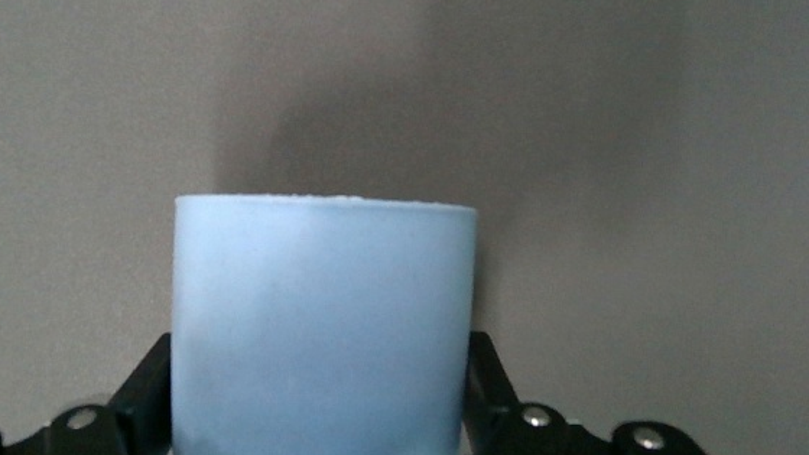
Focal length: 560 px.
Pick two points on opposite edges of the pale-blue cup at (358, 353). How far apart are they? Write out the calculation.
Real span ≈ 6.3 cm
Opposite edges: (172, 350), (465, 356)
Span in pixels = √((465 - 172)² + (356 - 350)²) = 293 px
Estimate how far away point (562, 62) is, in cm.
19.3
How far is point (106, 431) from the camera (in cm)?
10.7
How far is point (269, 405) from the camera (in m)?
0.103
